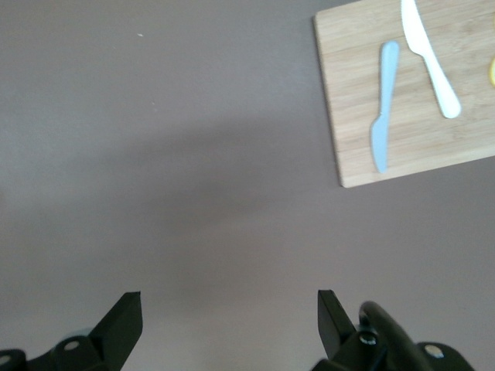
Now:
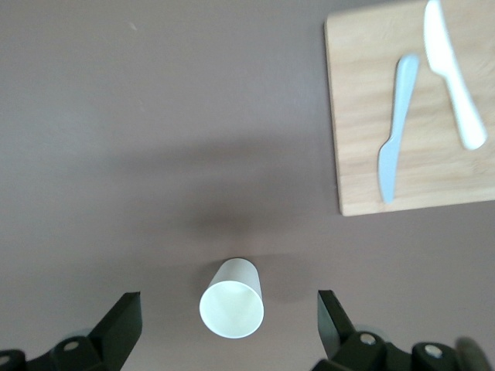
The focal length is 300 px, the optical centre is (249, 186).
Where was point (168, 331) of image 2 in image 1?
[196, 308]
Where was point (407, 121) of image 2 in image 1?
[394, 98]
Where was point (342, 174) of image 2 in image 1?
[340, 151]
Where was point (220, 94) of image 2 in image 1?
[226, 89]
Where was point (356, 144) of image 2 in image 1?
[350, 123]
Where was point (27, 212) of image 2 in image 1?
[55, 214]
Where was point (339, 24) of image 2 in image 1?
[328, 16]
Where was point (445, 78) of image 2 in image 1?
[422, 58]
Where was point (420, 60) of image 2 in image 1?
[400, 45]
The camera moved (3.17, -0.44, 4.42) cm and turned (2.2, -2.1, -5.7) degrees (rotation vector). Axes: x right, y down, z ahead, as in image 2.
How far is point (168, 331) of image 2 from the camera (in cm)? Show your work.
Match in image 1: (196, 308)
Lens distortion: small
Corrected for the turn = (196, 308) rotated by (-2.2, 2.1, 5.7) degrees = (194, 315)
Parallax in x = 194 - 168 = 26 px
Pixels from centre = 194 - 249 = -55 px
Depth = (focal length * move right - pixels from centre * move ahead) / parallax = (300 * 3.17 - (-55) * 4.42) / 26 = (951 - (-243.1)) / 26 = 1194.1 / 26 = 45.9 cm
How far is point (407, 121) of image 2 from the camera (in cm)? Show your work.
Match in image 1: (394, 98)
Lens distortion: small
Corrected for the turn = (394, 98) rotated by (-2.2, 2.1, 5.7) degrees = (414, 124)
Parallax in x = 414 - 407 = 7 px, too small to triangulate
Depth ≈ 35.9 cm
